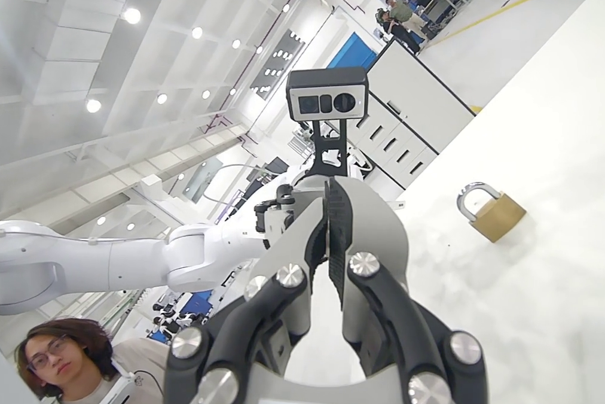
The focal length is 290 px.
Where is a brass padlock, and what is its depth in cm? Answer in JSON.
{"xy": [500, 214], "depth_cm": 27.0}
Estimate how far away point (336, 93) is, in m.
0.225
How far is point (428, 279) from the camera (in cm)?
33.7
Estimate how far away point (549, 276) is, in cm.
21.0
